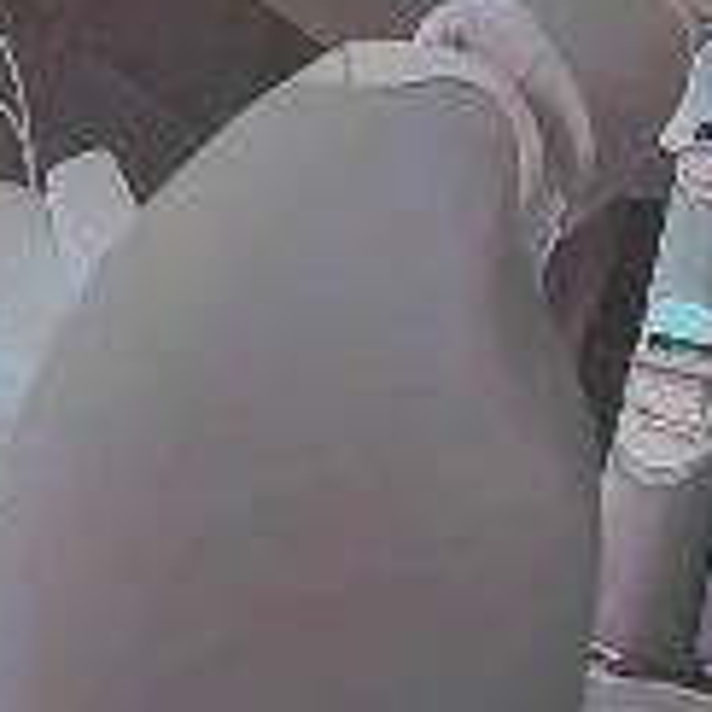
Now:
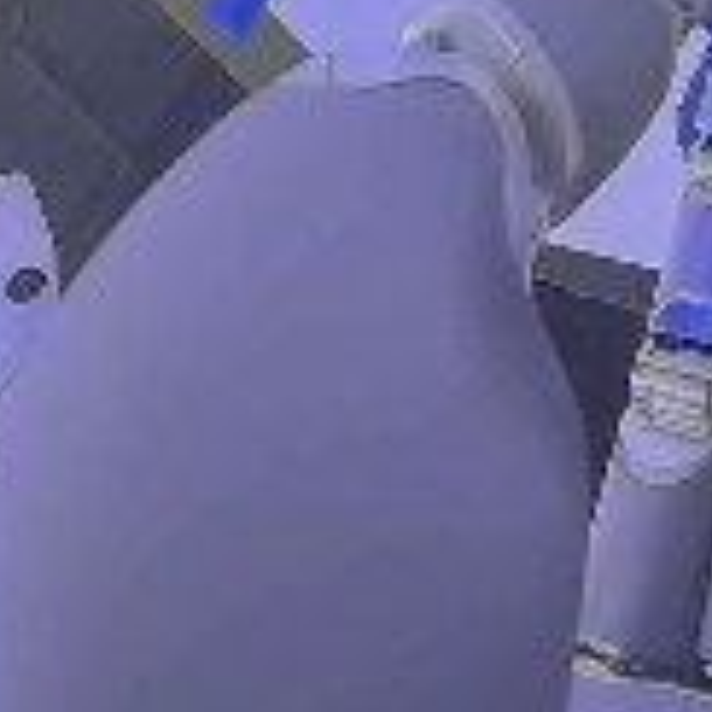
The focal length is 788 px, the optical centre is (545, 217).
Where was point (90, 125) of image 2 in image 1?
[172, 118]
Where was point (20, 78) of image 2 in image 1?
[100, 82]
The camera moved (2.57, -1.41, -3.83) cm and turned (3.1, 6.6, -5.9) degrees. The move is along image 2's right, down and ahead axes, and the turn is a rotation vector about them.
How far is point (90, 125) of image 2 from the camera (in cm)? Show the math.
Same point in image 1: (172, 118)
Lens distortion: too large to triangulate
Depth by eye ≈ 116.8 cm
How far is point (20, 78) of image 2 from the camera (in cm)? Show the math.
Same point in image 1: (100, 82)
Lens distortion: too large to triangulate
Depth by eye ≈ 113.2 cm
